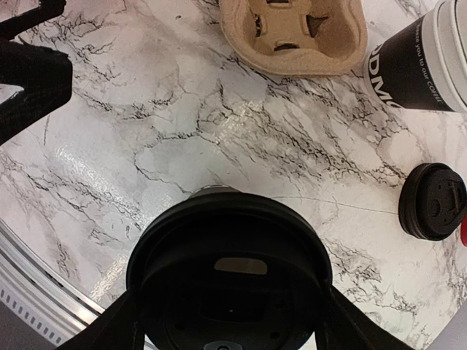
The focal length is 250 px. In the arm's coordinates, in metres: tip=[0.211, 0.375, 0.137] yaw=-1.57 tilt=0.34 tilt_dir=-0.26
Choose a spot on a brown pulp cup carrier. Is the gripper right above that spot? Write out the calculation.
Brown pulp cup carrier: pixel (294, 38)
Where the gripper would land: (230, 300)
Error right in the picture ≈ 0.064 m
Error up in the picture ≈ 0.149 m
Picture right, in the arm's axes = (cos(yaw), sin(yaw)) = (cos(-1.57), sin(-1.57)) = (0.001, -1.000)
Picture up, in the arm's axes = (-sin(yaw), cos(yaw)) = (1.000, 0.001)
Move = error right × picture right + error up × picture up = 0.064 × (0.001, -1.000) + 0.149 × (1.000, 0.001) = (0.149, -0.064) m
Target = tip + move = (0.211, 0.375) + (0.149, -0.064) = (0.360, 0.311) m
Distance to move = √(0.149² + (-0.064)²) = 0.162 m
Lined up (within 0.02 m)? 0.162 ≥ 0.02, so no
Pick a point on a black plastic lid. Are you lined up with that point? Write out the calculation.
Black plastic lid: pixel (433, 196)
Where the gripper would land: (230, 300)
Error right in the picture ≈ 0.224 m
Error up in the picture ≈ 0.012 m
Picture right, in the arm's axes = (cos(yaw), sin(yaw)) = (cos(-1.57), sin(-1.57)) = (0.001, -1.000)
Picture up, in the arm's axes = (-sin(yaw), cos(yaw)) = (1.000, 0.001)
Move = error right × picture right + error up × picture up = 0.224 × (0.001, -1.000) + 0.012 × (1.000, 0.001) = (0.012, -0.224) m
Target = tip + move = (0.211, 0.375) + (0.012, -0.224) = (0.223, 0.151) m
Distance to move = √(0.012² + (-0.224)²) = 0.224 m
Lined up (within 0.02 m)? 0.224 ≥ 0.02, so no
